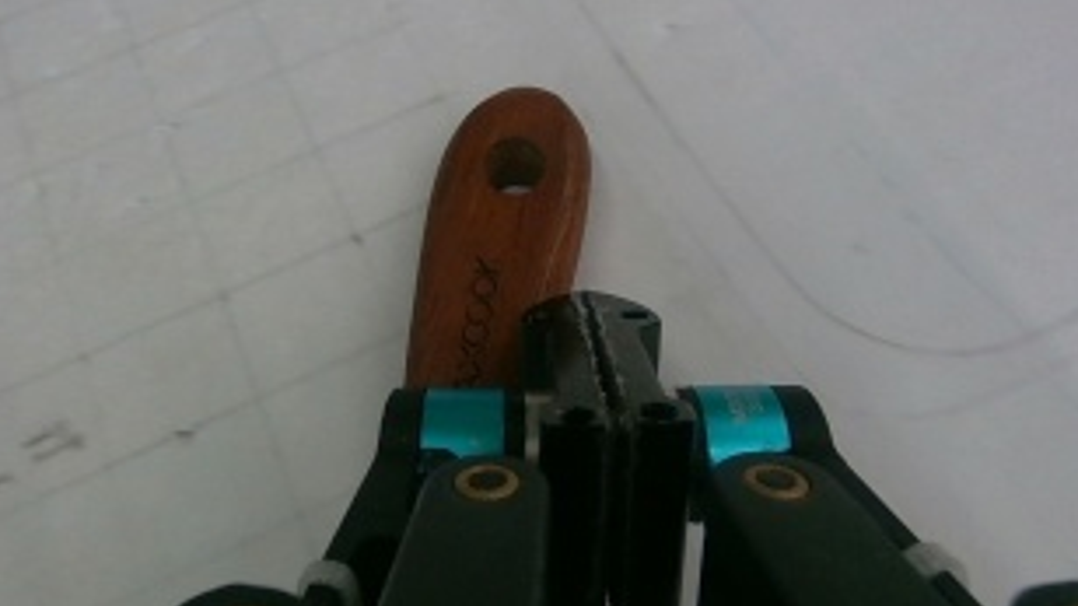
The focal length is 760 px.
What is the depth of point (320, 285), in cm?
12.3
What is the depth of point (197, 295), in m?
0.123
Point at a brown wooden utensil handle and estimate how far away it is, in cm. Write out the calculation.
Position in the image: (505, 215)
Opposite edges: (425, 230), (577, 255)
Apparent size = √((577 − 425)² + (255 − 230)²) = 154 px
Real size ≈ 2.0 cm
Depth = focal length × real size / apparent size = 760 × 2.0 / 154 = 9.9 cm
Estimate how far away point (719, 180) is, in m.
0.126
